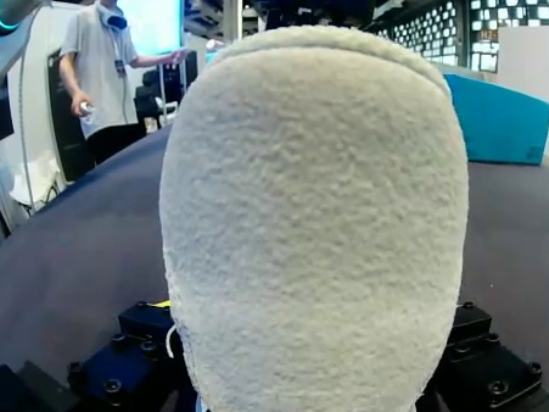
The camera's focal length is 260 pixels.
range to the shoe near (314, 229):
5 centimetres.
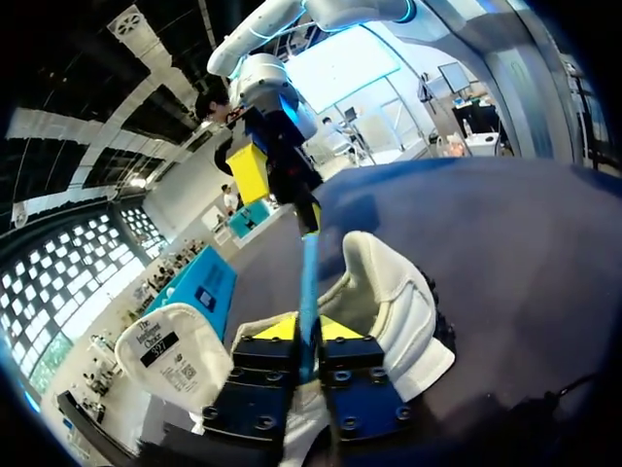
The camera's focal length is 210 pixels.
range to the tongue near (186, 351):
11 centimetres.
